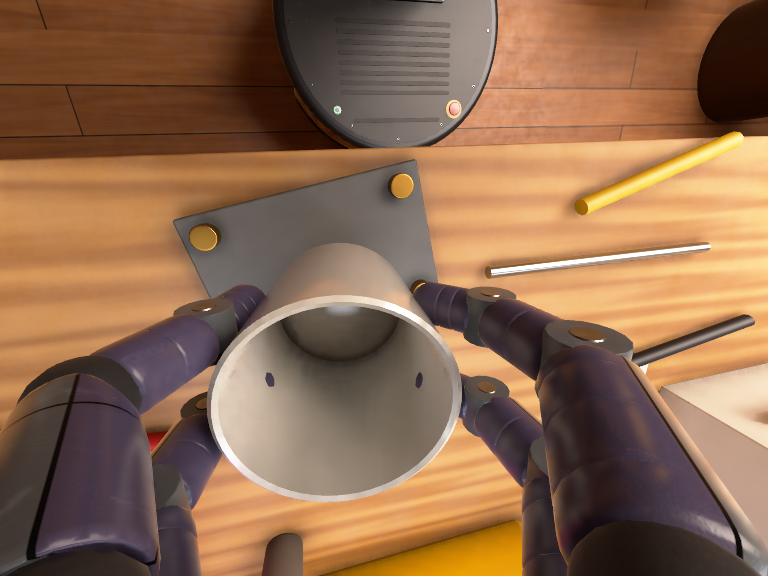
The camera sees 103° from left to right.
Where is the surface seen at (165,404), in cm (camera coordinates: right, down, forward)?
(-19.0, 10.1, 26.4)

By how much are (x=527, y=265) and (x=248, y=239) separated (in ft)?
0.799

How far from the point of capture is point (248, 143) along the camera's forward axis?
3.312ft

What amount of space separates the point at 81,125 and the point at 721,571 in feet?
4.518

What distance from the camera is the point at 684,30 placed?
3.954 ft

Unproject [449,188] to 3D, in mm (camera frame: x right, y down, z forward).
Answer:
(55, -84, 257)

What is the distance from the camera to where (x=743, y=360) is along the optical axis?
1.403 ft

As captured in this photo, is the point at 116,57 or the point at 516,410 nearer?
the point at 516,410

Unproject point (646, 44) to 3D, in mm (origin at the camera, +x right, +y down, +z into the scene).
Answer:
(1028, -954, 1190)

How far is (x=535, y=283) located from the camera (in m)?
0.308

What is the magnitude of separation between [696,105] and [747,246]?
153.8 cm

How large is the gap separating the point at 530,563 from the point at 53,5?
143.7 cm

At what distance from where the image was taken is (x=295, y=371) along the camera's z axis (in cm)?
18.0

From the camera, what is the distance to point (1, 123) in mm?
864

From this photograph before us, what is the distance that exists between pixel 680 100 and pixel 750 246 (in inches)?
57.79

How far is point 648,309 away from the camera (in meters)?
0.355

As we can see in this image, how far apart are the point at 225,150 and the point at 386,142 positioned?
550 mm

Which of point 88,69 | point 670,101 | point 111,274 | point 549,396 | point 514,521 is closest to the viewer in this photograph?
point 549,396

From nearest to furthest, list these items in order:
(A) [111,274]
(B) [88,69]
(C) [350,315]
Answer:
(C) [350,315] → (A) [111,274] → (B) [88,69]

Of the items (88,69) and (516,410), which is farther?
(88,69)

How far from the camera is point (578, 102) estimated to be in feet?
3.957

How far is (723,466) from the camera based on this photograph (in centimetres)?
34.8

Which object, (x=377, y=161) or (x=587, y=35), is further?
(x=587, y=35)
